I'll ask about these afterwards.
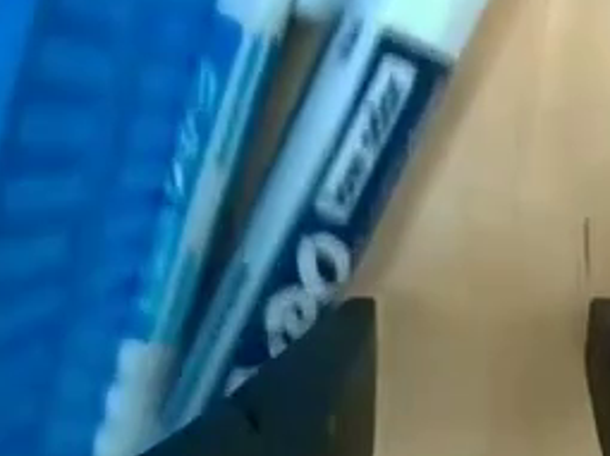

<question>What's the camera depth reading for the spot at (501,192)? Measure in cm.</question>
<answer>Roughly 11.1 centimetres</answer>
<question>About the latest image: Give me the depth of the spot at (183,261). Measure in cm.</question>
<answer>Roughly 11.2 centimetres</answer>
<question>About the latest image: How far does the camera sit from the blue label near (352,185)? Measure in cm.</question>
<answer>Roughly 10.5 centimetres</answer>
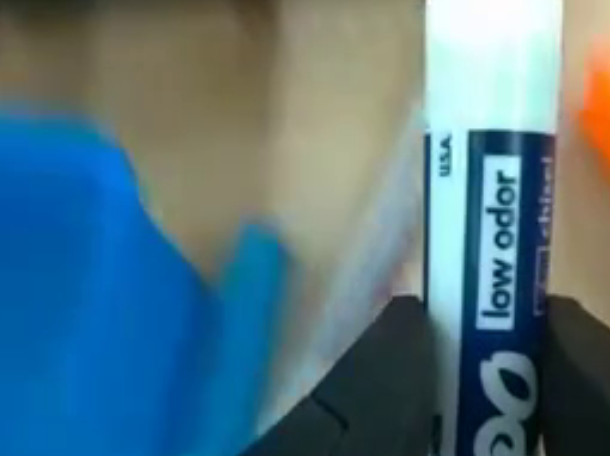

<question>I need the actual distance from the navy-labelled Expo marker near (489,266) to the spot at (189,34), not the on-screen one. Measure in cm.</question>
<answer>Roughly 11.1 centimetres</answer>
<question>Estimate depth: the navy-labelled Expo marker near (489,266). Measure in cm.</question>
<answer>Roughly 8.8 centimetres</answer>
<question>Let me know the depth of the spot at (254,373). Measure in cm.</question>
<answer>Roughly 14.9 centimetres</answer>
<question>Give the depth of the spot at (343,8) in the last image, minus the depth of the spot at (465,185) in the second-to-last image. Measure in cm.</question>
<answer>5.4 centimetres</answer>
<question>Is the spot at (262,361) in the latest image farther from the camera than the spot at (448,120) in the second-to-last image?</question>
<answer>Yes</answer>
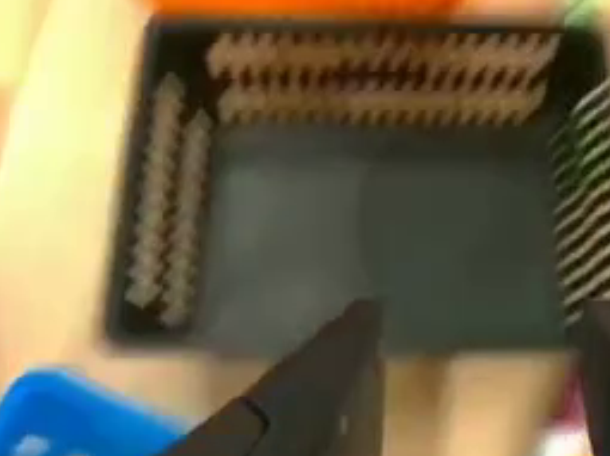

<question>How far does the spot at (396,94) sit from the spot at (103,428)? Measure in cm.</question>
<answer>Roughly 14.7 centimetres</answer>
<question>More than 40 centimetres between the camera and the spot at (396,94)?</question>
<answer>No</answer>
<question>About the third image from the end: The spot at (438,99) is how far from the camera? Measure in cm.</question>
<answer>Roughly 11.3 centimetres</answer>
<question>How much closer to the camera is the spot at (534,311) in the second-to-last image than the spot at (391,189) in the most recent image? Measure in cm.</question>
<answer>19.7 centimetres</answer>
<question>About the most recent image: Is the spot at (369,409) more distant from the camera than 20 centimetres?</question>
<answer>No</answer>
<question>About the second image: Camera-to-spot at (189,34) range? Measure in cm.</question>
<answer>Roughly 17.7 centimetres</answer>
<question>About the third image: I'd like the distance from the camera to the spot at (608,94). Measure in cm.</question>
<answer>Roughly 23.7 centimetres</answer>
